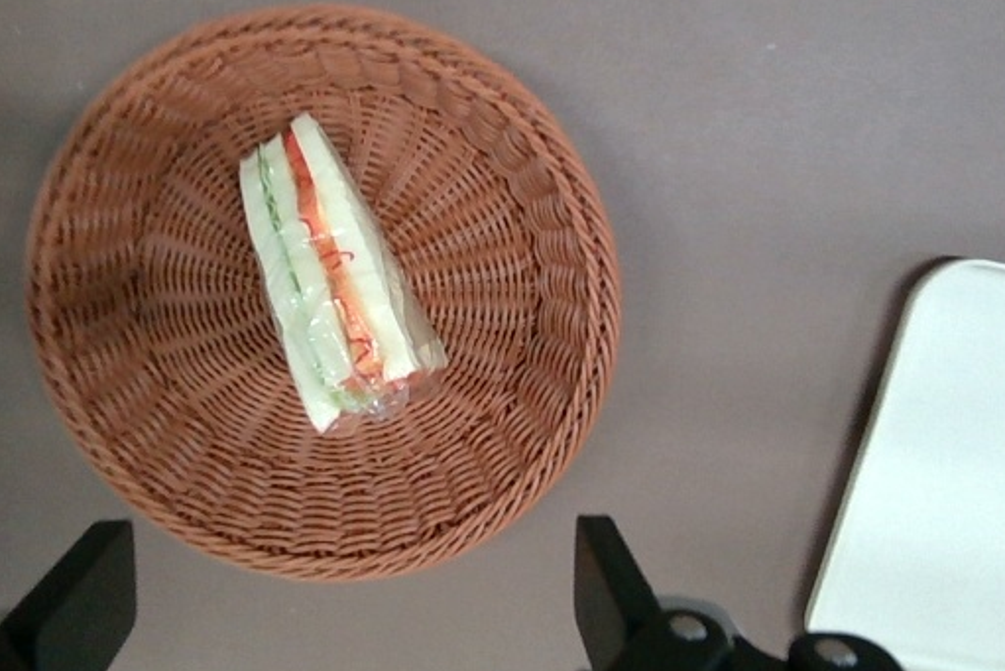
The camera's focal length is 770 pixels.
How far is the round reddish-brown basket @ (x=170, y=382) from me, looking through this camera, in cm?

approximately 42.5 centimetres

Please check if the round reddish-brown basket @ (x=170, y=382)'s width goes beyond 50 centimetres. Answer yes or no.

no

